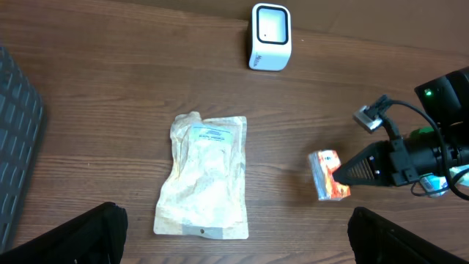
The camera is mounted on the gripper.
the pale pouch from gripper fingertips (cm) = 32.0
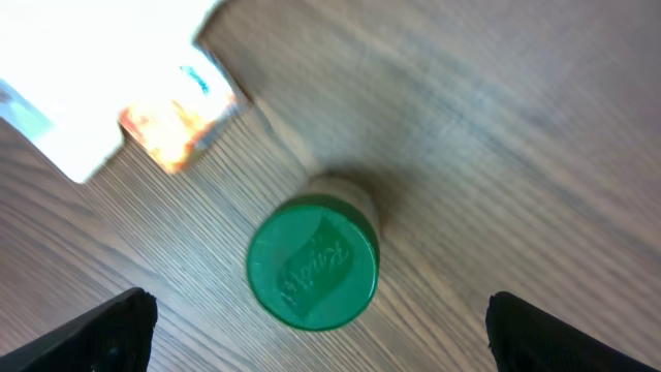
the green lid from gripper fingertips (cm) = 6.5
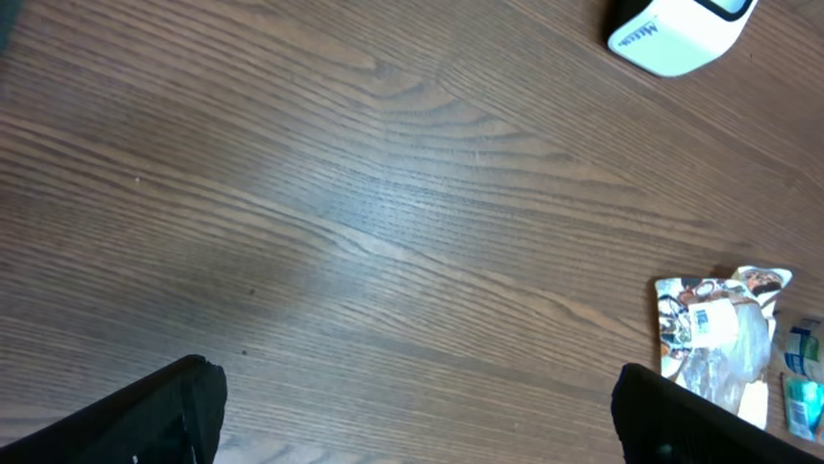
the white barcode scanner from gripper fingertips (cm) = 36.8
